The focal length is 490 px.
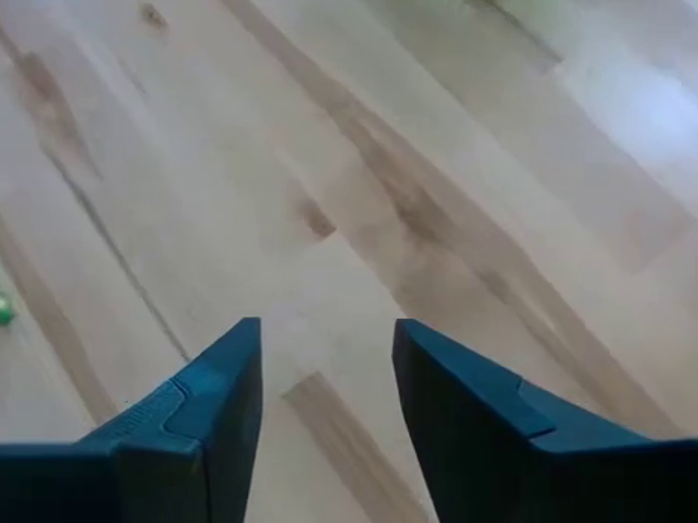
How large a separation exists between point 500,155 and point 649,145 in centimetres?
7.0

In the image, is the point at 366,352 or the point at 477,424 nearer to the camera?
the point at 477,424

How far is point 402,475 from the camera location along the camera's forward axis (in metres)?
0.195

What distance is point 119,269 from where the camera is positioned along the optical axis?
0.209 m

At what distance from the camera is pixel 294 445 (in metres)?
0.194

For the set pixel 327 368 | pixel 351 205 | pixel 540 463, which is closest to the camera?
pixel 540 463

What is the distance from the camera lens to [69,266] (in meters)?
0.208

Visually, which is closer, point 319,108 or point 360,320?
point 360,320

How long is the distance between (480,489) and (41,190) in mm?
228

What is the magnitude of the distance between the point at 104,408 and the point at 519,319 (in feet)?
0.584

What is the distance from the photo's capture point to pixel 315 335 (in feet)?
0.682

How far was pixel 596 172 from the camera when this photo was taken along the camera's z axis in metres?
0.239

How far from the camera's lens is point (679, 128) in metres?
0.249

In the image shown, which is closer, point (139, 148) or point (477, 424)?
point (477, 424)

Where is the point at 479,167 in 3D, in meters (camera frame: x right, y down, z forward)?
(0.060, -0.044, 0.236)

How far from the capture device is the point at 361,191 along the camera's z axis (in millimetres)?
228

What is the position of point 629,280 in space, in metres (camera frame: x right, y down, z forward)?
(0.120, 0.008, 0.225)

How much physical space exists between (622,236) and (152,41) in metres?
0.245

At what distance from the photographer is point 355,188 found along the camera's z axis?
229mm

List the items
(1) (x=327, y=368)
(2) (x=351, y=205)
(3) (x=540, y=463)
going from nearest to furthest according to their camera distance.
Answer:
(3) (x=540, y=463), (1) (x=327, y=368), (2) (x=351, y=205)

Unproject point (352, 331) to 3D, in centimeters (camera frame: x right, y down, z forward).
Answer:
(0.1, 3.0, 21.0)

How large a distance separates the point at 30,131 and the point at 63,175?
31mm

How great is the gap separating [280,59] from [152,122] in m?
0.072
